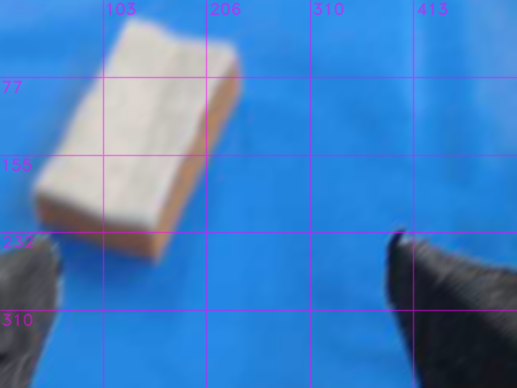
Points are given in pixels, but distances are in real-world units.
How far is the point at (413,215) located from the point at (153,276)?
Approximately 4.8 in.
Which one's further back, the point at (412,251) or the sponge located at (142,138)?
The sponge located at (142,138).
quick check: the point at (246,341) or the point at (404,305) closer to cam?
The point at (404,305).
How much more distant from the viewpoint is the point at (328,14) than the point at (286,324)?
Approximately 4.3 in.
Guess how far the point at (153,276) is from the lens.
Approximately 16.9 in.
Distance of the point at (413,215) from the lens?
Approximately 17.9 in.
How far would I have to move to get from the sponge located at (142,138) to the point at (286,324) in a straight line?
Approximately 4.0 in.
